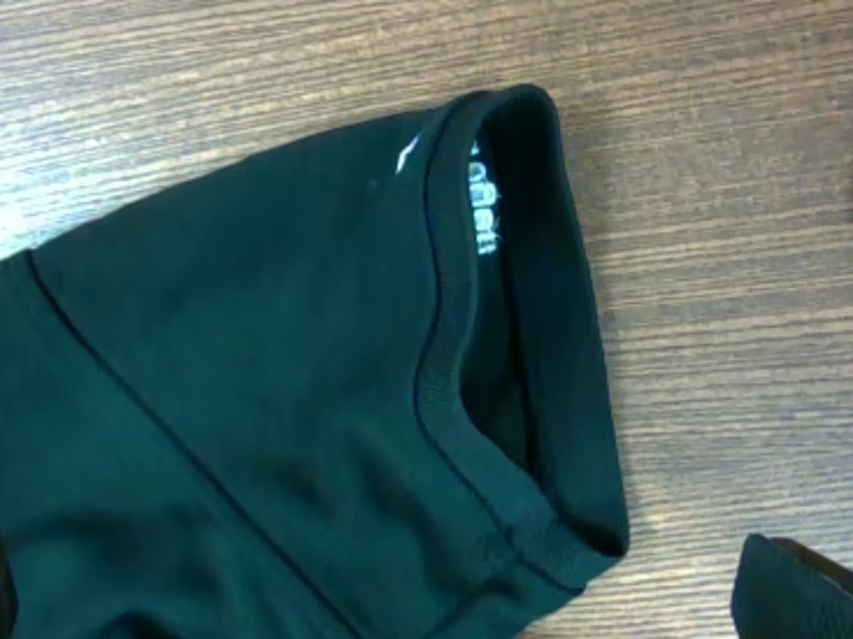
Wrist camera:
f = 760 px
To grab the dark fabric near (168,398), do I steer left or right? left
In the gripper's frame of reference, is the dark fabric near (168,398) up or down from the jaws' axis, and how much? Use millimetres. 51mm down
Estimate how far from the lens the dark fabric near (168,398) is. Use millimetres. 225mm
